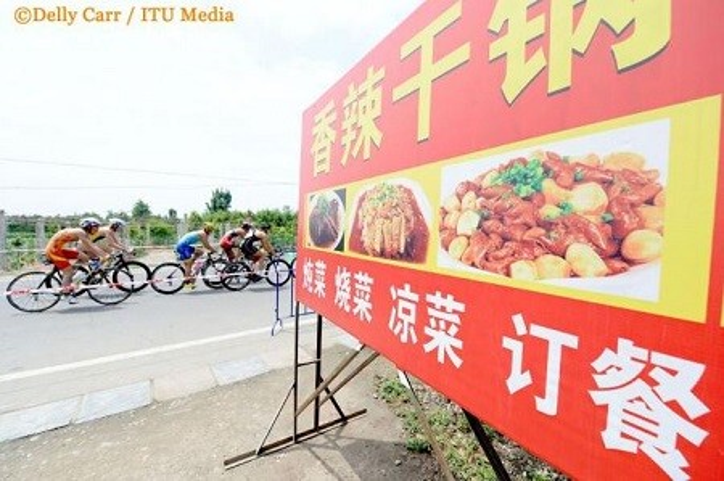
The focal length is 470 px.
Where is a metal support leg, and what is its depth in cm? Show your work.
Pixel: (306, 402)
Edges: (229, 468), (361, 349)
Span in the image = sqrt((361 - 229)**2 + (468 - 349)**2) = 178 px
Real span ~ 94.7 cm
Depth = focal length * real span / span in the image = 470 * 94.7 / 178 = 250.1 cm
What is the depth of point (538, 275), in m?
1.056
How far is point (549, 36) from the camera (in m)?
1.037
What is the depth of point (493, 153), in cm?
116.4
